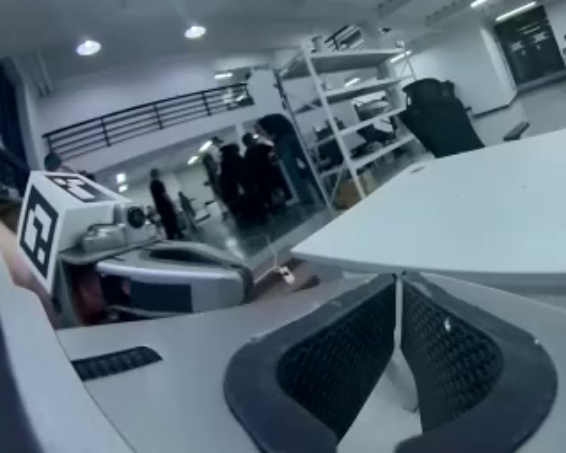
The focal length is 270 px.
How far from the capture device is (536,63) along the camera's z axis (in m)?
2.716

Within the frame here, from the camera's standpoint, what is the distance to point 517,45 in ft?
9.305

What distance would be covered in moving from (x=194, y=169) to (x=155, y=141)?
763mm

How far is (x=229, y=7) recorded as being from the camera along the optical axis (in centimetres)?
282.2

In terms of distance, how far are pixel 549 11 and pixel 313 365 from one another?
635.2 cm

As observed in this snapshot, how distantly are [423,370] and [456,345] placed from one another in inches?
1.27

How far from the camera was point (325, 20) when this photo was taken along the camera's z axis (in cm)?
347.4

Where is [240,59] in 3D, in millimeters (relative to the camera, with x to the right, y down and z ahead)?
(-867, -2582, 4000)

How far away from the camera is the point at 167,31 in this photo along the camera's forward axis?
9.800 feet

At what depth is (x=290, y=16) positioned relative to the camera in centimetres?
329.4

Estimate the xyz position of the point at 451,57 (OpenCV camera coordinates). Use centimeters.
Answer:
(285.9, -298.0, 347.3)

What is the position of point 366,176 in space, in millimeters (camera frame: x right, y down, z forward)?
(827, -487, 2637)

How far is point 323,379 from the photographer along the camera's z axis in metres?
0.090

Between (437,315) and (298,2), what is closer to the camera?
(437,315)

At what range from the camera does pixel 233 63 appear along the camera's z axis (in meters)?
4.039

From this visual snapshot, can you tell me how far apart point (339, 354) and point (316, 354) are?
12 millimetres

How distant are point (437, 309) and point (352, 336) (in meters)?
0.032

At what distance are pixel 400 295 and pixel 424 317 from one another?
1.4cm

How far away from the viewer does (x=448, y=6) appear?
10.659 feet
